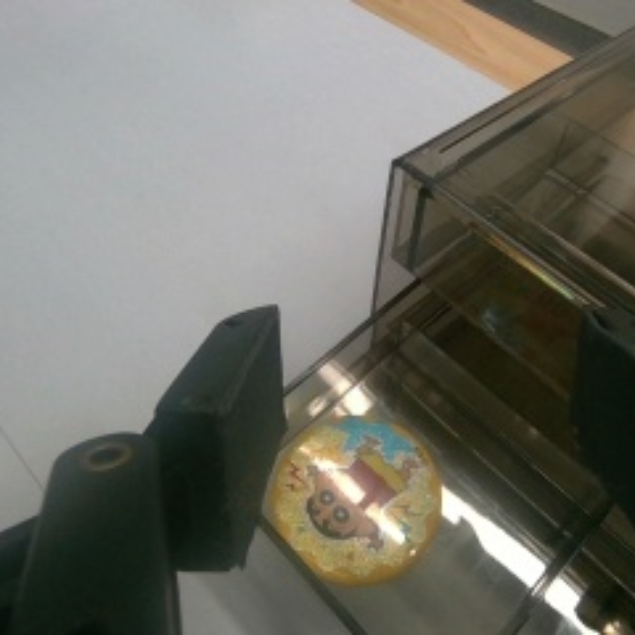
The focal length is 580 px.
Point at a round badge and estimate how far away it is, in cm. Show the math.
Position in the image: (355, 480)
Endpoints: (355, 419), (355, 583)
Size in pixels = 583 - 419 = 164 px
Real size: about 4.1 cm
Depth = focal length * real size / size in pixels = 580 * 4.1 / 164 = 14.5 cm
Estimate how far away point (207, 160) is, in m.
0.280
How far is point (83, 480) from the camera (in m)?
0.062
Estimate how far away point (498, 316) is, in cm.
13.6
